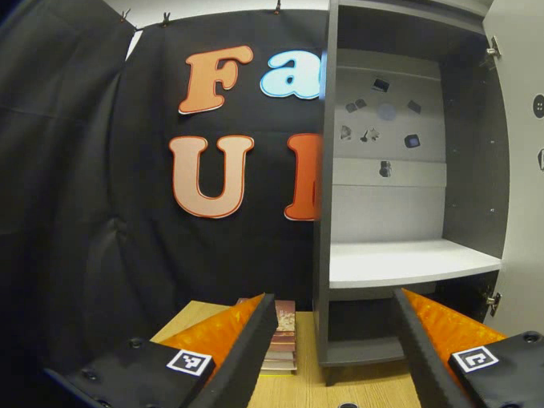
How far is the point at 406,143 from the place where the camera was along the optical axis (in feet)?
1.965

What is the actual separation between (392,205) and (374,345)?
0.401 metres

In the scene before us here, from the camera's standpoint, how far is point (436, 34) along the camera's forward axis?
1.244 ft

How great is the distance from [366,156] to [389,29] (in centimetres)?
38.3

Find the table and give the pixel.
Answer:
[292,400]

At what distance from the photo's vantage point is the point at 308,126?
79.5cm

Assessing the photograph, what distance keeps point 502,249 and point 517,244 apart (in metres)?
0.053

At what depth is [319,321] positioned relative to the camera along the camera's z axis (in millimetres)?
373

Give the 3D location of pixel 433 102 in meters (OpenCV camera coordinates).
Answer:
(0.454, -0.332, 0.571)

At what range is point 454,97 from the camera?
49.9cm

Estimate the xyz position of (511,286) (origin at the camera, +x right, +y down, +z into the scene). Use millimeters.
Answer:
(411, 191, 287)

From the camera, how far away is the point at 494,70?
30.6 centimetres

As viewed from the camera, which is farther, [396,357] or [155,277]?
[155,277]

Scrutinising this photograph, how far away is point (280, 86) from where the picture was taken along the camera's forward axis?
806 millimetres

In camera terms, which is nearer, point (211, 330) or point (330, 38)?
point (211, 330)

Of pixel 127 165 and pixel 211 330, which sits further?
pixel 127 165

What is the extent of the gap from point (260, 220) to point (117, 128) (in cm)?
75.1

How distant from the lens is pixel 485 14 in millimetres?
256
